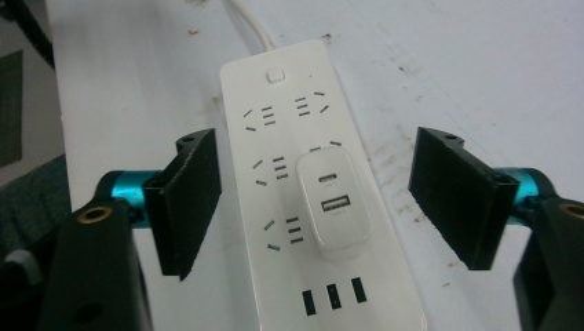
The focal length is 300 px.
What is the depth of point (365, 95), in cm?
24.5
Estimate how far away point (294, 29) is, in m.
0.287
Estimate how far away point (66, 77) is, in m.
0.306
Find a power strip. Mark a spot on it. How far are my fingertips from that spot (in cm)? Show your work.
Where the fingertips would meet: pixel (315, 182), depth ≈ 11.2 cm
Power strip: pixel (334, 284), depth ≈ 16.3 cm
Ahead = object depth - fingertip depth = 16.3 - 11.2 = 5.1 cm
Right of the fingertips ≈ 1.4 cm
Down from the fingertips ≈ 5.9 cm
Straight-line distance = √(ahead² + right² + down²) = √(5.1² + 1.4² + 5.9²) = 7.9 cm
